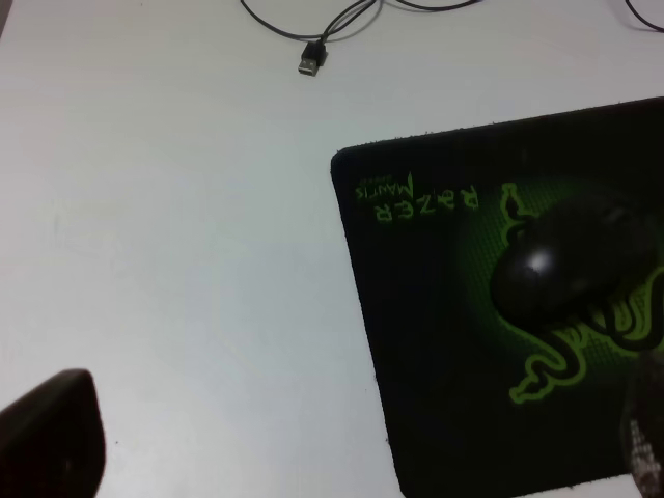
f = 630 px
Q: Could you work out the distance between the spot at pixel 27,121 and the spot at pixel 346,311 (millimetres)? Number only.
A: 287
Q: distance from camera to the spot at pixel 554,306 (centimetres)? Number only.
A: 36.0
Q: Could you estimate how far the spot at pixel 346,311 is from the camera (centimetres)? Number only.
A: 38.6
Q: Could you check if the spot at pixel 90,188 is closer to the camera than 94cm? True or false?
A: True
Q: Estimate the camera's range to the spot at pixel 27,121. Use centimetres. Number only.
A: 47.5
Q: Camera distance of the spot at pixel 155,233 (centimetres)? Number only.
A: 42.1
